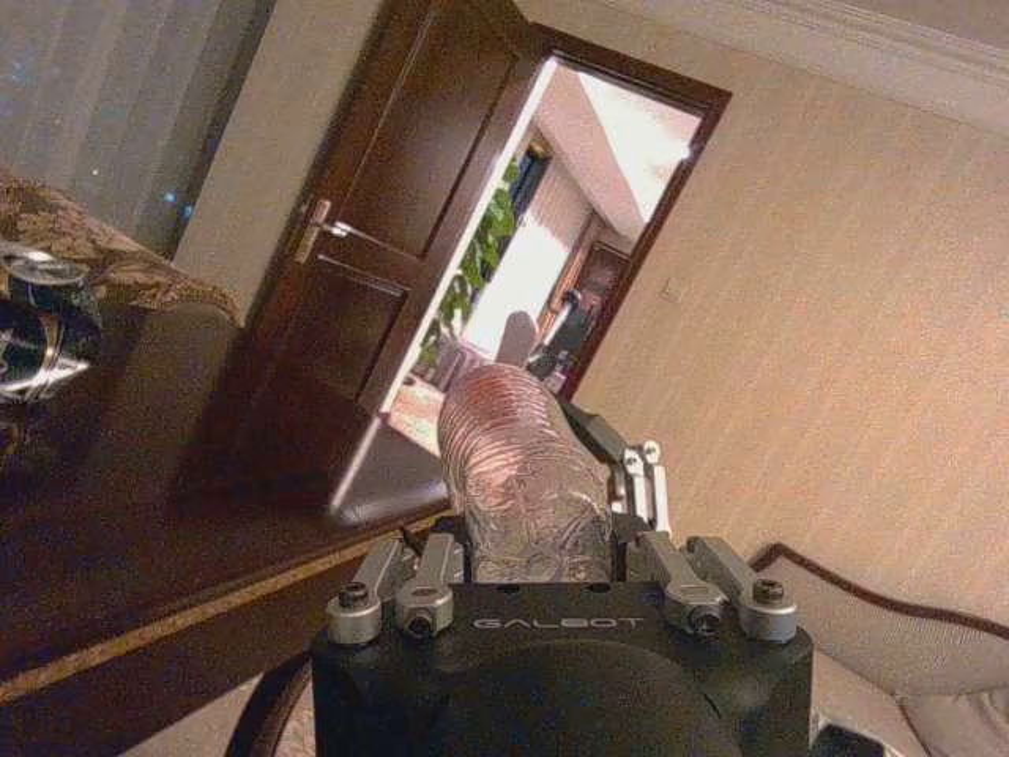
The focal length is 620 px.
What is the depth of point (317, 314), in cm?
244.7
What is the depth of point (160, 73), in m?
2.557
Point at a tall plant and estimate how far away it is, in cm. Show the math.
Location: (484, 251)
Endpoints: (429, 364), (511, 199)
Size in pixels = sqrt((511 - 429)^2 + (364 - 199)^2) = 184 px
Actual size: about 107.1 cm
Depth = focal length * actual size / size in pixels = 620 * 107.1 / 184 = 360.9 cm
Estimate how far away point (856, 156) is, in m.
2.315
